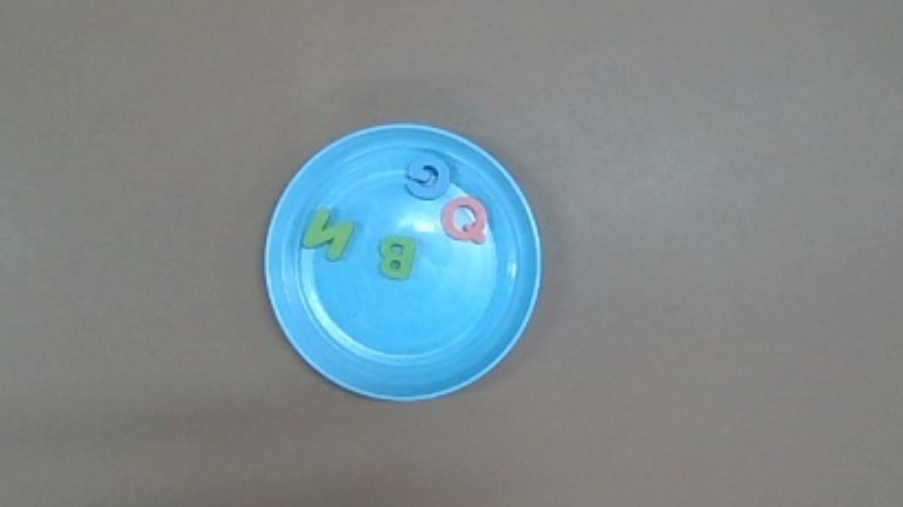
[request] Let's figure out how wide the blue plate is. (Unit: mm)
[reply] 200
